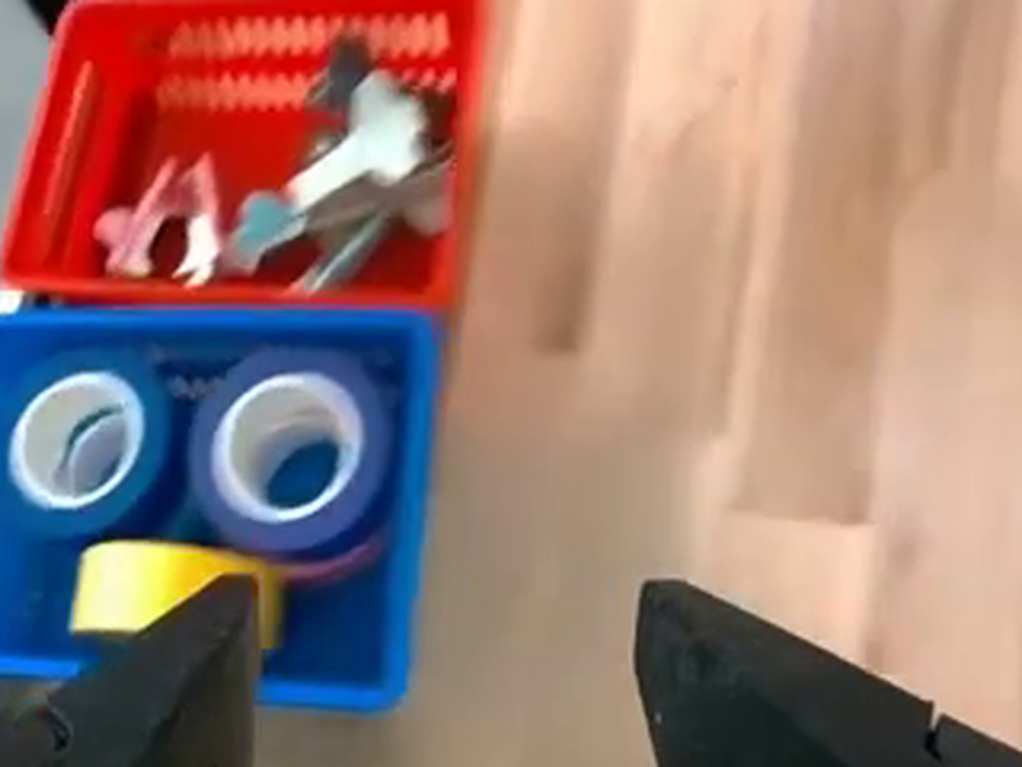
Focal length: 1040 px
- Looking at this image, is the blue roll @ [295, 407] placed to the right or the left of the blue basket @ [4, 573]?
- right
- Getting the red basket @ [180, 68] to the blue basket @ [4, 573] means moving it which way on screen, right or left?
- left
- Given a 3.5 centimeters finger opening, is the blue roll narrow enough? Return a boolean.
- false
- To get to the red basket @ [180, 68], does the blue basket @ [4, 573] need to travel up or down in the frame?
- up
